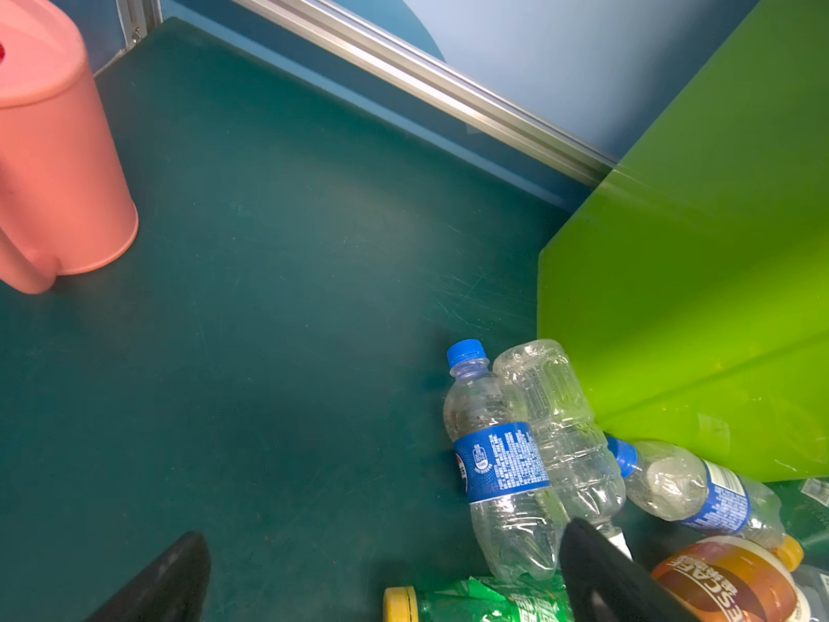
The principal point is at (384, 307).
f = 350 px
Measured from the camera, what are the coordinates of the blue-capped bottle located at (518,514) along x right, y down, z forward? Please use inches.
(3.5, 4.3, 8.8)

